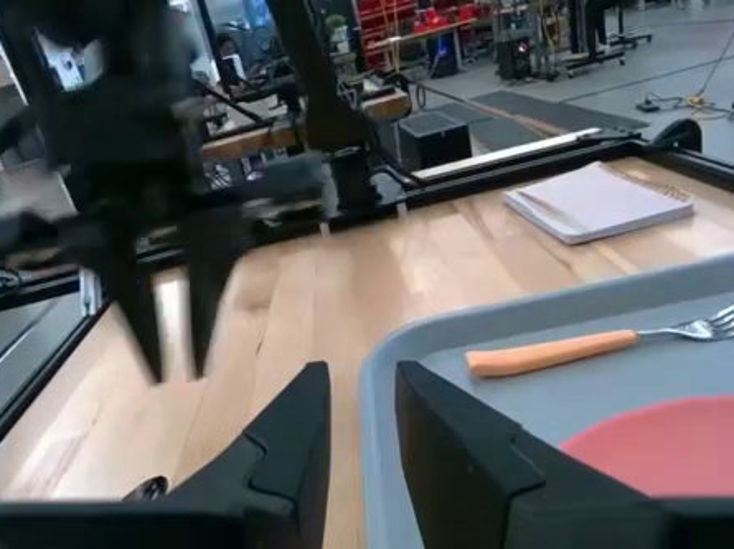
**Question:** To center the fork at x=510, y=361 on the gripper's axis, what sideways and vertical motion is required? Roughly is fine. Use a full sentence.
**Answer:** To center the fork at x=510, y=361 on the tool axis, the gripper moves 114 mm right and 109 mm down.

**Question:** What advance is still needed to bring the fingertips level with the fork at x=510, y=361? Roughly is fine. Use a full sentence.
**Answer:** Depth-wise, along the approach, the fork lies in front of the fingers by 218 mm.

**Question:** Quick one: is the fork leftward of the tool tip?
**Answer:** No

